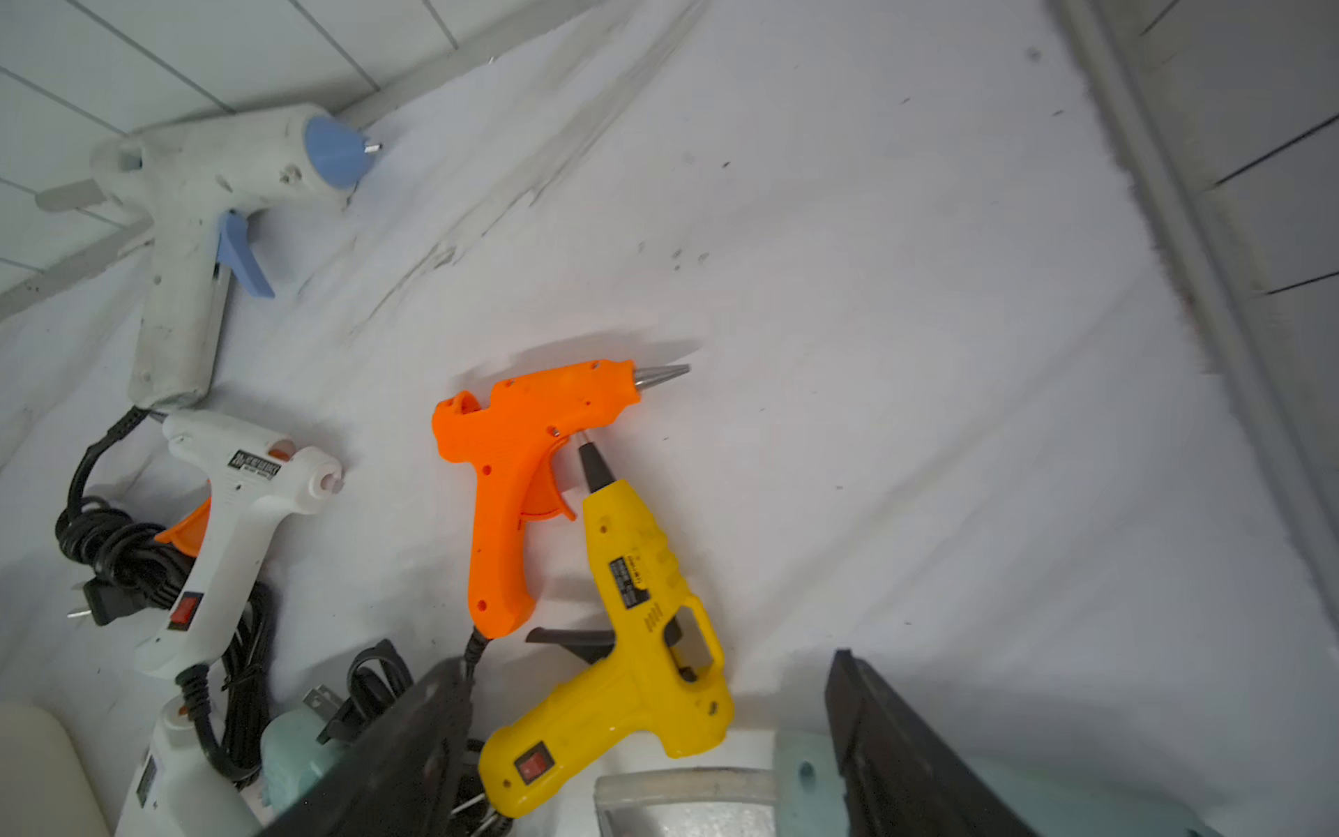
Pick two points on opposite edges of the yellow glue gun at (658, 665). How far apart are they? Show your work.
Physical span ≈ 8.3 cm
Edges: (546, 629), (727, 687)
Span in pixels = √((727 - 546)² + (687 - 629)²) = 190 px
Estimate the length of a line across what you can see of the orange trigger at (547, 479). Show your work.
Physical span ≈ 2.9 cm
Edges: (547, 452), (548, 518)
Span in pixels = √((548 - 547)² + (518 - 452)²) = 66 px
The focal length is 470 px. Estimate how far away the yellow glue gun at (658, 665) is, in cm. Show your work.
Distance from the camera = focal length · physical span / span in pixels = 470 · 8.3 / 190 = 20.5 cm
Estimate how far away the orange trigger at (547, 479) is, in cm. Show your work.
Distance from the camera = focal length · physical span / span in pixels = 470 · 2.9 / 66 = 20.7 cm
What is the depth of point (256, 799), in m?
0.234
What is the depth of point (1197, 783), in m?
0.176
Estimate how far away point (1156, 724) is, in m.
0.180
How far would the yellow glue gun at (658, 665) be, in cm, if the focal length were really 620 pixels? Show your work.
Distance from the camera = focal length · physical span / span in pixels = 620 · 8.3 / 190 = 27.1 cm
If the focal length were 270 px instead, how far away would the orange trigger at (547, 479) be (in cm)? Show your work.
Distance from the camera = focal length · physical span / span in pixels = 270 · 2.9 / 66 = 11.9 cm
